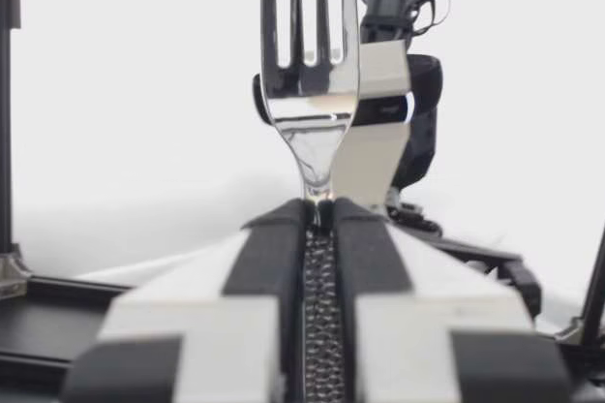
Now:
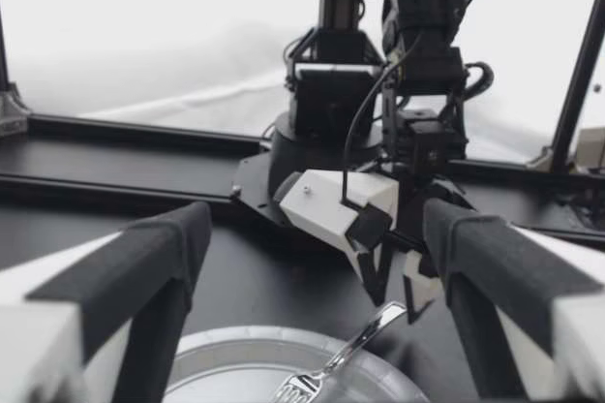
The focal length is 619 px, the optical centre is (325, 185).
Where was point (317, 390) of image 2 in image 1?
out of view
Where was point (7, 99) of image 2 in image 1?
[8, 261]
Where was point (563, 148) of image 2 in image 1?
[595, 320]
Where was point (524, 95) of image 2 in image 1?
[546, 256]
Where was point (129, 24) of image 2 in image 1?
[140, 181]
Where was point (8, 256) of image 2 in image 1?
out of view
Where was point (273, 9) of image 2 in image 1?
[287, 166]
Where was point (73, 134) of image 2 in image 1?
[73, 298]
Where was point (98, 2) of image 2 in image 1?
[111, 159]
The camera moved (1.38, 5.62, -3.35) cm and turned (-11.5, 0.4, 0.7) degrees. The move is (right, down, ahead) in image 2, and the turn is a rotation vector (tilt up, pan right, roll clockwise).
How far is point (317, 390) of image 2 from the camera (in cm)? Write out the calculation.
Same point in image 1: out of view, so can't triangulate
Depth by eye ≈ 41.1 cm
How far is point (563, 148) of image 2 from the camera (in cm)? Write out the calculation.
Same point in image 1: (595, 320)
Lens distortion: small
Corrected for the turn = (595, 320) rotated by (11.5, -0.4, -0.7) degrees = (585, 190)
Shift in y = 190 - 148 = 42 px
Pixels from centre = 190 - 185 = 5 px
Depth = (focal length · move down - pixels from centre · move ahead) / shift = (619 · 5.62 - 5 · (-3.35)) / 42 = (3478.78 - (-16.75)) / 42 = 3495.53 / 42 = 83.2 cm
